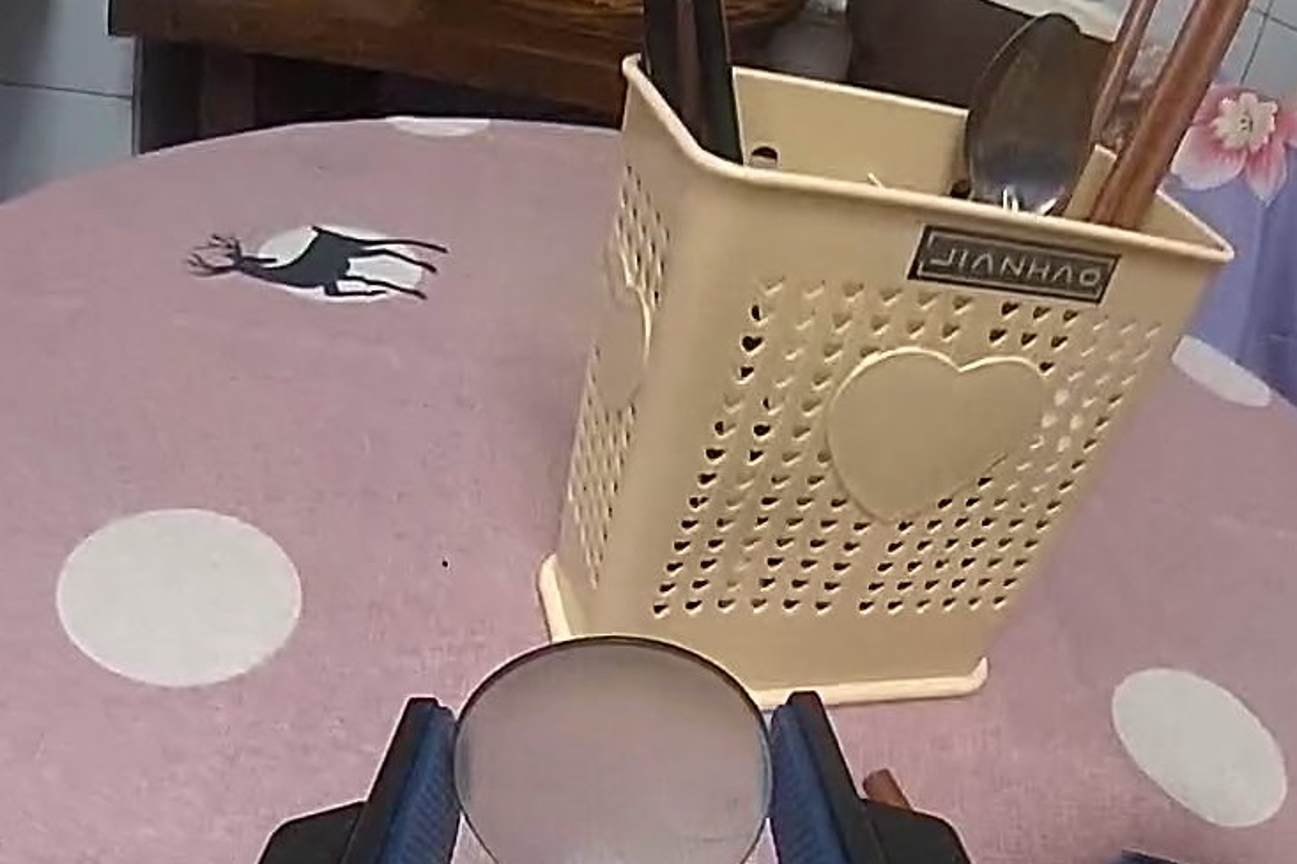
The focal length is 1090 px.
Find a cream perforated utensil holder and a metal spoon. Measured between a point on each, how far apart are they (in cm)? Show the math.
Cream perforated utensil holder: at (860, 393), depth ≈ 22.9 cm
Metal spoon: at (621, 818), depth ≈ 11.7 cm
Gap in the image plane ≈ 7.4 cm
Depth gap = 22.9 - 11.7 = 11.2 cm
Straight-line distance = sqrt(gap in the image plane^2 + depth gap^2) = sqrt(7.4^2 + 11.2^2) = 13.4 cm
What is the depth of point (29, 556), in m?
0.280
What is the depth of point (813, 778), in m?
0.107
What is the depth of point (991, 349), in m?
0.229
